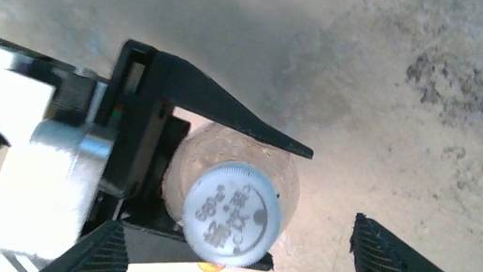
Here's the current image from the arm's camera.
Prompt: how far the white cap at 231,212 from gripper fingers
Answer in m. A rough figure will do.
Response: Approx. 0.01 m

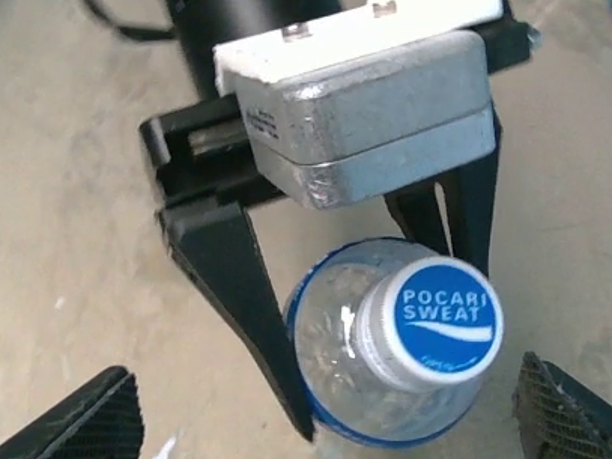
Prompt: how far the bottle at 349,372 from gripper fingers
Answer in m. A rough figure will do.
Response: Approx. 0.07 m

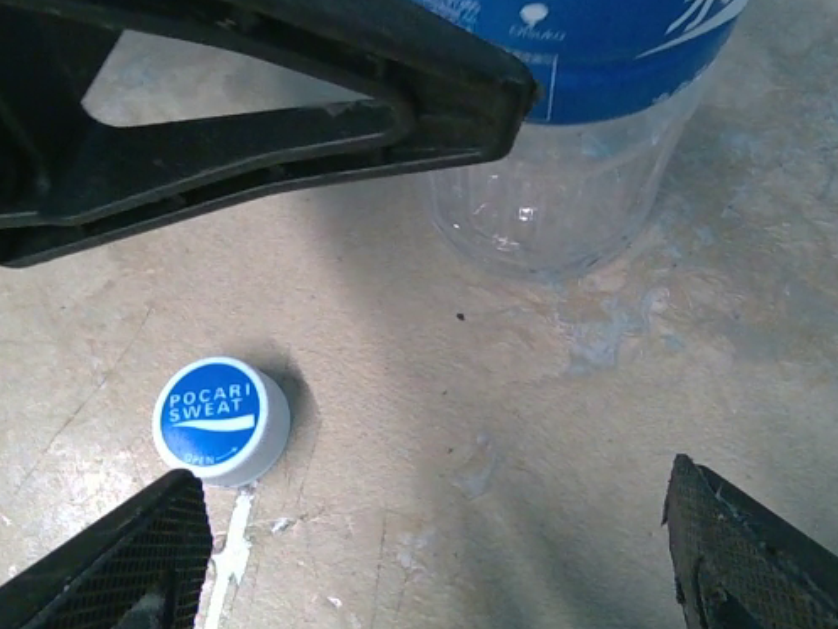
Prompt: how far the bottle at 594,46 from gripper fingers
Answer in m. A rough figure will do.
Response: Approx. 0.07 m

